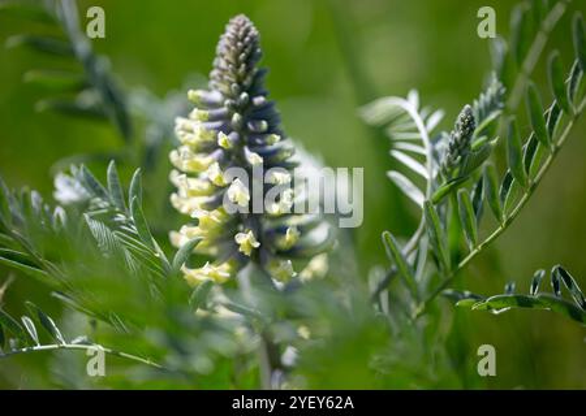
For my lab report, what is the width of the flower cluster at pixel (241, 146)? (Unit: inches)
about 1.9 in
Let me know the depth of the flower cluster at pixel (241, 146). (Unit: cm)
about 43.9 cm
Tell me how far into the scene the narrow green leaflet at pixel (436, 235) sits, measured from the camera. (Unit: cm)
about 40.9 cm
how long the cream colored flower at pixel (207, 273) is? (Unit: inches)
about 0.7 in
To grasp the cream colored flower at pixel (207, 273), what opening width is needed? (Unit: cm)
about 0.7 cm
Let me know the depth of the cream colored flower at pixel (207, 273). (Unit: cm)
about 42.8 cm
